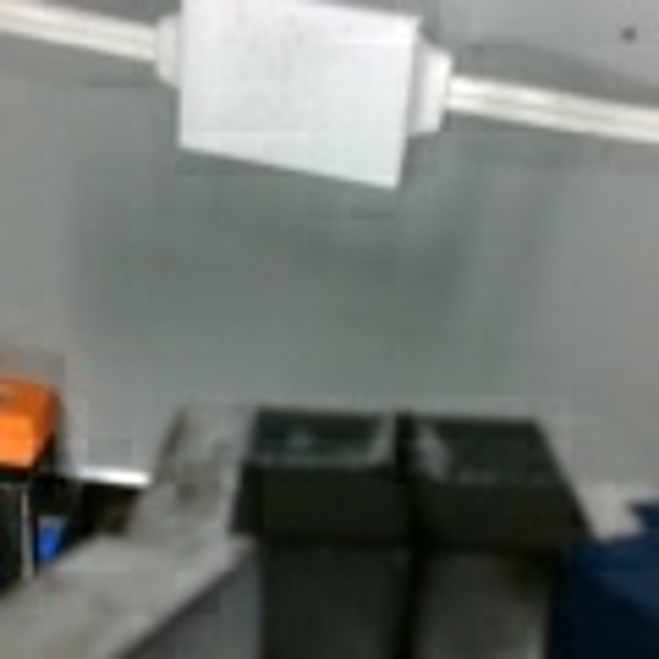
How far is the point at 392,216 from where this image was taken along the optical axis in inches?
7.55

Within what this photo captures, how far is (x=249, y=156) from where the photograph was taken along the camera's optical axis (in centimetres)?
16.1

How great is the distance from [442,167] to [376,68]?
0.041m

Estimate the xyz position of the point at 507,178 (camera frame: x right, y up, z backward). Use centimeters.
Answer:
(3.4, 4.0, -18.7)

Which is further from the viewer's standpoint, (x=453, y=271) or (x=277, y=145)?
(x=453, y=271)

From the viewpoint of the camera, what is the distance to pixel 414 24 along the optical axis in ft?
0.479

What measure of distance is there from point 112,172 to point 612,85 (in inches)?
4.35

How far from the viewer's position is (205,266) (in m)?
0.198

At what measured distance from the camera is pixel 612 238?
193mm

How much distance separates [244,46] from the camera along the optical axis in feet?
0.497

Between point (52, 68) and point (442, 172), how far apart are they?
0.283 ft

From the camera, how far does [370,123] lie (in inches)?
6.08

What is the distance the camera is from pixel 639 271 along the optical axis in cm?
19.7

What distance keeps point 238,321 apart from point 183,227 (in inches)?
1.04

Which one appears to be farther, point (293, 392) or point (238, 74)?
point (293, 392)

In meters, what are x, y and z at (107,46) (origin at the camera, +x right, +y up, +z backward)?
(-0.050, 0.062, -0.169)

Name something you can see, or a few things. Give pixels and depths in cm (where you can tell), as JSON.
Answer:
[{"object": "white inline box", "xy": [293, 90], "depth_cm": 15.4}, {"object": "grey table", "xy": [277, 304], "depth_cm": 20.2}, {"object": "white cable", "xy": [551, 107]}]
